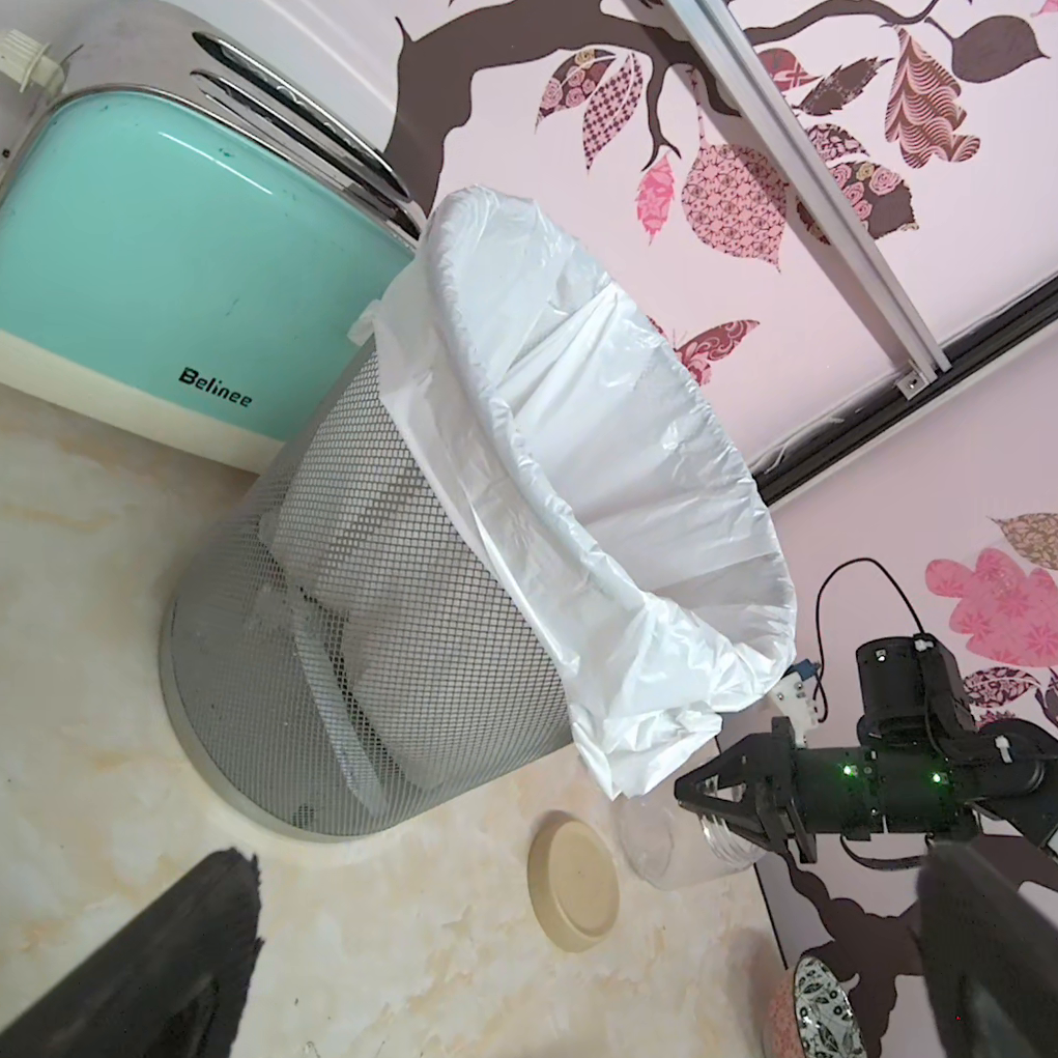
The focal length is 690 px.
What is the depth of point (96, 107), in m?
0.328
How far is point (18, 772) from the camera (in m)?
0.322
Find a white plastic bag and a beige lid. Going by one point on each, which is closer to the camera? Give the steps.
White plastic bag: pixel (583, 467), depth: about 47.5 cm
Beige lid: pixel (576, 891), depth: about 52.3 cm
Compare the depths: 47.5 < 52.3
Closer to the camera: white plastic bag
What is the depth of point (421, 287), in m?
0.275
